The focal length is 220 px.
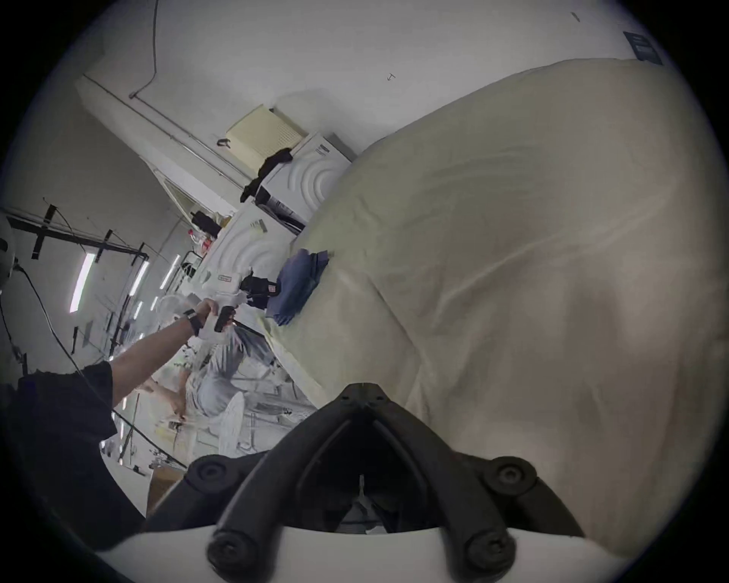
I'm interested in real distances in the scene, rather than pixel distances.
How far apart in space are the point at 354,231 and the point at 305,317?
0.711 ft

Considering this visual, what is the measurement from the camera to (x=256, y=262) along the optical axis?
3.327 ft

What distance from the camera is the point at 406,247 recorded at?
0.295 m

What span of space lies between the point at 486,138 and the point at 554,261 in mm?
308

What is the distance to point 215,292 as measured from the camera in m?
0.464

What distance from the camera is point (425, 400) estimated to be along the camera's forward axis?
0.160 metres

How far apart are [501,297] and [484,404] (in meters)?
0.088

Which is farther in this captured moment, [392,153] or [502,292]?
[392,153]

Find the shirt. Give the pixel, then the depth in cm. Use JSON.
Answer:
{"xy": [301, 275], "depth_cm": 45.1}

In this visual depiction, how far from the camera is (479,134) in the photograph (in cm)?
31.3

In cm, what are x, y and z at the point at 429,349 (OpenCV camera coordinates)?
(5.9, 5.2, 18.4)

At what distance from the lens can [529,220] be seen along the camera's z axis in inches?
6.53

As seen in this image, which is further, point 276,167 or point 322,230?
point 276,167

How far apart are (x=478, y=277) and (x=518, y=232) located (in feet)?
0.207

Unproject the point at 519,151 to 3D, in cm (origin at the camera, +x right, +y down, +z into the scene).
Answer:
(22.3, -20.3, 21.3)

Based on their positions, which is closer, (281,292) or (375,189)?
(281,292)

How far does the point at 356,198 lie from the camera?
622 millimetres

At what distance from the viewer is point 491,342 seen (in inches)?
5.73
